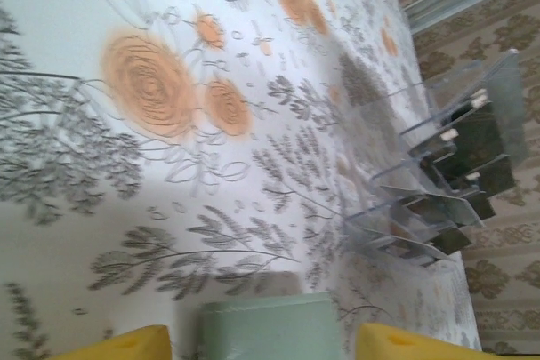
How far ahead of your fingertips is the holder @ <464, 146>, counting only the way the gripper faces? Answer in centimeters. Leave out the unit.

16.9

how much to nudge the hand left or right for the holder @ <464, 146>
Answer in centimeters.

right: 14.2

